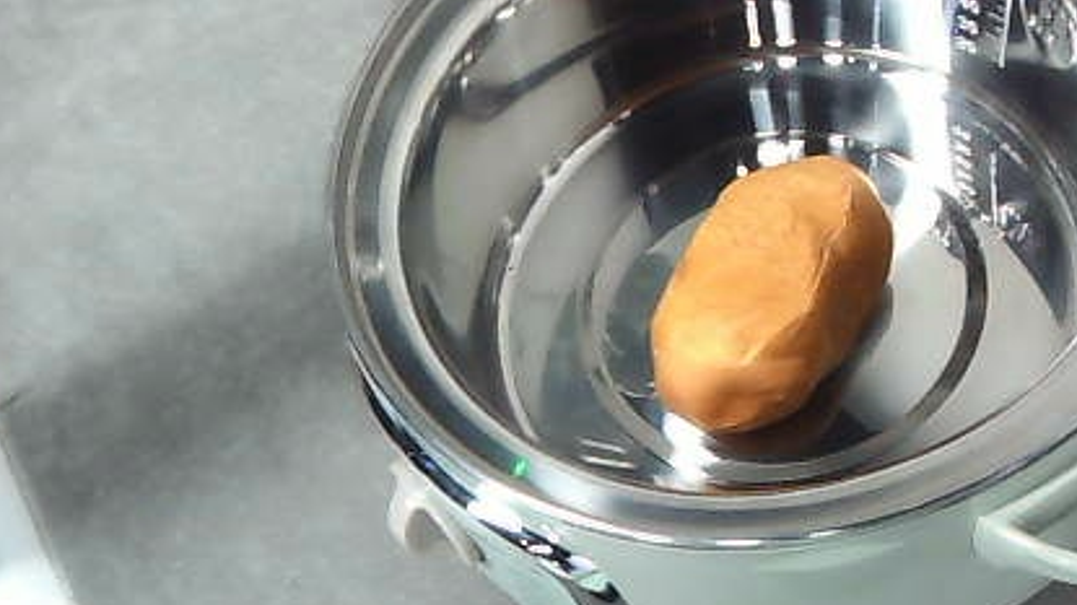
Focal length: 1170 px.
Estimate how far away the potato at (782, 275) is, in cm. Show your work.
Physical size: about 8.8 cm
Edges: (695, 424), (848, 165)
Size in the image = sqrt((848 - 695)^2 + (424 - 165)^2) = 301 px
Distance = focal length * physical size / size in the image = 1170 * 8.8 / 301 = 34.2 cm
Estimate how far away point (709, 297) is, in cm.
33.5
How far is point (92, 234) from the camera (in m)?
0.55
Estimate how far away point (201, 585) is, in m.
0.46
